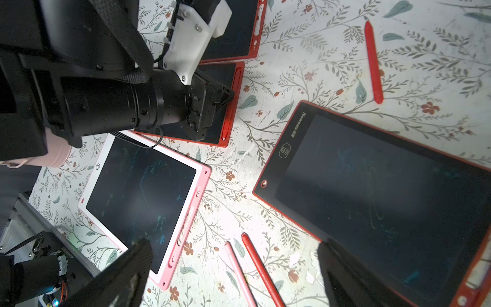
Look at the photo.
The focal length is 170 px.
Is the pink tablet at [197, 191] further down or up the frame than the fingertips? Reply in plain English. In the frame, the pink tablet at [197, 191] appears further up.
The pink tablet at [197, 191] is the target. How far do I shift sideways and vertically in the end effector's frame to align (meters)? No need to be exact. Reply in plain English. To center the pink tablet at [197, 191] on the tool axis, the gripper moves 0.07m left and 0.09m down.
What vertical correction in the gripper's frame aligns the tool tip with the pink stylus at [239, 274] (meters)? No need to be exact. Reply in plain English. The TCP, moving up or down in the gripper's own frame to center on the pink stylus at [239, 274], needs to go 0.15m down.
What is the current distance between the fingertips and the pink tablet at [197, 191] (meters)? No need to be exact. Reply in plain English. The straight-line distance between the gripper tips and the pink tablet at [197, 191] is 0.19m.
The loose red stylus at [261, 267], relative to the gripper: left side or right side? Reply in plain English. To bring the tool in line with the loose red stylus at [261, 267], nudge it right.
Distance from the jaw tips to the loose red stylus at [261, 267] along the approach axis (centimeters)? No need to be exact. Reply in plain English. The gripper's remaining advance to be level with the loose red stylus at [261, 267] is 7cm.
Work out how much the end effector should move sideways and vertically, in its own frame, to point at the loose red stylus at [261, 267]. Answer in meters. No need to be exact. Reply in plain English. In the gripper's own frame, pointing the fingers straight at the loose red stylus at [261, 267] calls for a shift of 0.03m right and 0.13m down.
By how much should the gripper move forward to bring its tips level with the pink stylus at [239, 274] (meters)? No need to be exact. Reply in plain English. To be level with the pink stylus at [239, 274], the gripper must still advance 0.07m.
